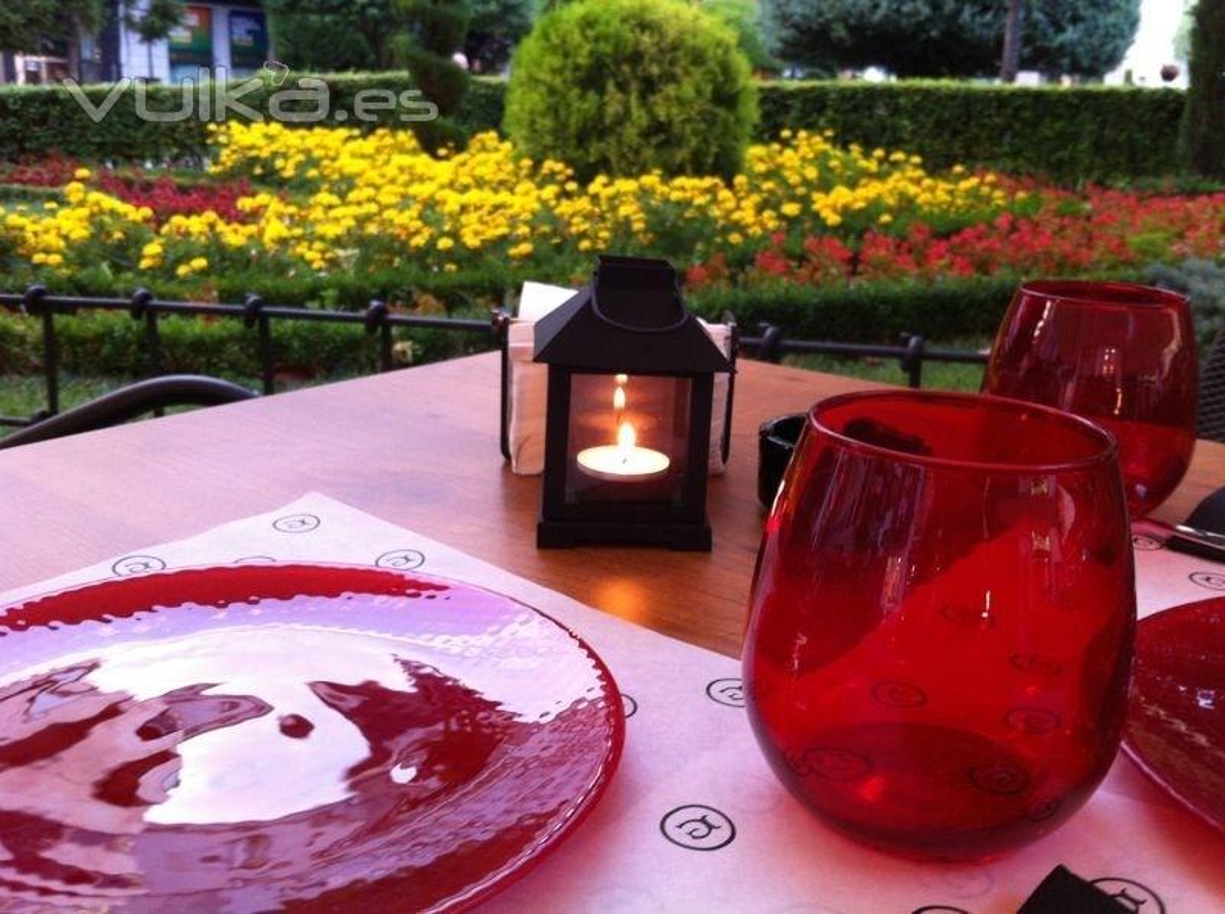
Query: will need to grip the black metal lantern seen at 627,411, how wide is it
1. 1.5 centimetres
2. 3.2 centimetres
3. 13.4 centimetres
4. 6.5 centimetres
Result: 4
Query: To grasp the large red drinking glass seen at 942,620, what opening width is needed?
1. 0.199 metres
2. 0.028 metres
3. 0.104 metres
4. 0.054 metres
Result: 3
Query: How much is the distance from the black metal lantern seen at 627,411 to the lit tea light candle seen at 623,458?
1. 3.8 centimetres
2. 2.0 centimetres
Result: 2
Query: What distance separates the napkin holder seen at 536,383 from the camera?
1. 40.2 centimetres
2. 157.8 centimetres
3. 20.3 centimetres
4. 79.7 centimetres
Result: 4
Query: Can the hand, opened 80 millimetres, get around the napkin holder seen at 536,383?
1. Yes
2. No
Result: 2
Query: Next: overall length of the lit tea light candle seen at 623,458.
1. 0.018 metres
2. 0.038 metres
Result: 2
